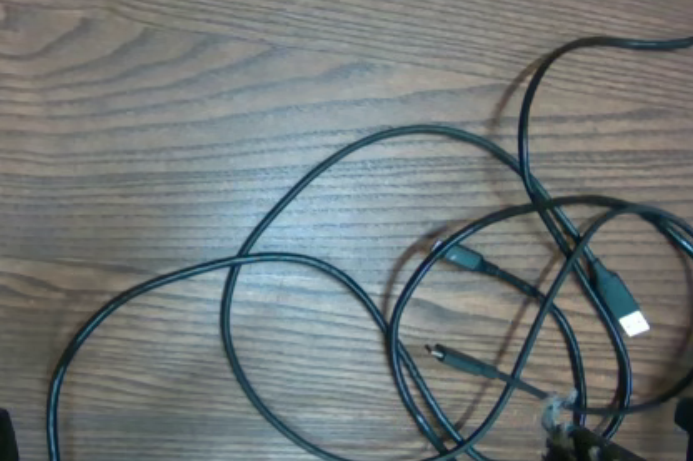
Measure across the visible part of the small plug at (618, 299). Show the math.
Real span ≈ 4.9 cm
Edge pixels: (593, 261), (641, 333)
Span in pixels = √((641 − 593)² + (333 − 261)²) = 87 px
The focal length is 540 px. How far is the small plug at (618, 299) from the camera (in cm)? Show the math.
Distance = focal length × real span ÷ span in pixels = 540 × 4.9 ÷ 87 = 30.4 cm
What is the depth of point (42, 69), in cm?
26.1
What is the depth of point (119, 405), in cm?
26.2
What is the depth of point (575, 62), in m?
0.315
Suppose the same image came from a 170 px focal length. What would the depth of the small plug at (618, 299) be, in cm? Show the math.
Distance = focal length × real span ÷ span in pixels = 170 × 4.9 ÷ 87 = 9.6 cm
